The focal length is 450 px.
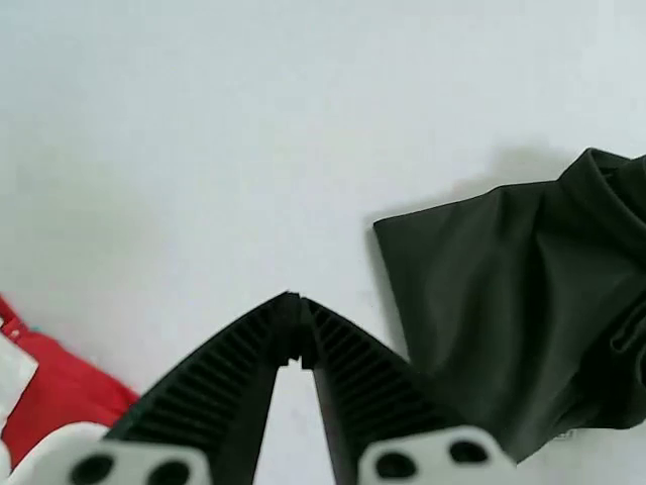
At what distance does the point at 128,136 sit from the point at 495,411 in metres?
0.284

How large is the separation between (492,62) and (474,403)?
8.23 inches

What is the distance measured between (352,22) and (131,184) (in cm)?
17.9

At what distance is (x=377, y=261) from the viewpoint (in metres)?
0.284

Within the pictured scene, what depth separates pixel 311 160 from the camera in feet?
0.959

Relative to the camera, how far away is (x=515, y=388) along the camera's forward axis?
26.5 centimetres

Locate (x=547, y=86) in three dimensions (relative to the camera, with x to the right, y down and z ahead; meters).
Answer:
(0.140, -0.098, 0.286)

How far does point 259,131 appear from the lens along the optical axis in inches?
11.68

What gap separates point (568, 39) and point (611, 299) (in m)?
0.163

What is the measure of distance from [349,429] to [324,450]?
0.213 metres

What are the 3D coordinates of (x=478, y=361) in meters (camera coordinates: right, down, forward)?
(0.091, 0.069, 0.268)

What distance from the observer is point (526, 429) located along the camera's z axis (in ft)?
0.859

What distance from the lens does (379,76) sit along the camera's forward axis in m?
0.294

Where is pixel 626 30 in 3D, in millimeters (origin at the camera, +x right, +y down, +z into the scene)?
(191, -134, 286)

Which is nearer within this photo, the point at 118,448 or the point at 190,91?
the point at 118,448

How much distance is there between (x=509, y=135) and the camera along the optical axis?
0.285 meters

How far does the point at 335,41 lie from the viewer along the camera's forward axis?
0.299 meters

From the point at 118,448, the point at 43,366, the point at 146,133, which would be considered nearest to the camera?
the point at 118,448

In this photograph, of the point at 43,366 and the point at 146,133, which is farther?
the point at 146,133

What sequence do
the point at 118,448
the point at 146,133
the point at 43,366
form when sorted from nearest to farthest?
1. the point at 118,448
2. the point at 43,366
3. the point at 146,133

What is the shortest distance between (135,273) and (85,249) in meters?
0.038

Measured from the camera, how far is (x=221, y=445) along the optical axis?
8.0 centimetres
